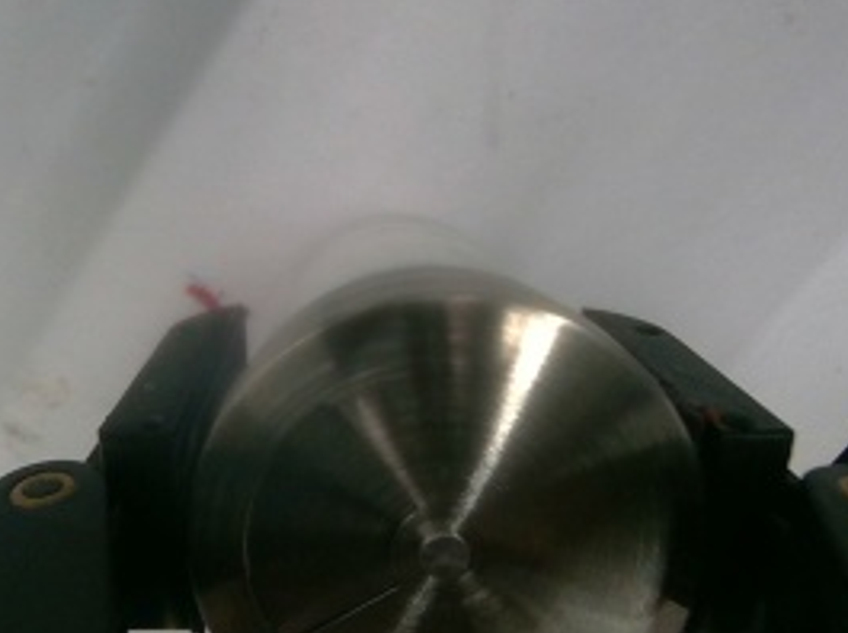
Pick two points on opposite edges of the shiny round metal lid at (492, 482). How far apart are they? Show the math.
Real span ≈ 5.5 cm
Opposite edges: (196, 482), (696, 482)
Span in pixels = 696 - 196 = 500 px
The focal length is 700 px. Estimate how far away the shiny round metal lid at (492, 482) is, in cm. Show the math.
Distance from the camera = focal length · real span / span in pixels = 700 · 5.5 / 500 = 7.7 cm
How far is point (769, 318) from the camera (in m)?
0.188
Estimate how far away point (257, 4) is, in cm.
17.2
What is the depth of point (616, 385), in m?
0.076
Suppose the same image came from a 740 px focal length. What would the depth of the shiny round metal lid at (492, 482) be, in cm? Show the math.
Distance from the camera = focal length · real span / span in pixels = 740 · 5.5 / 500 = 8.1 cm
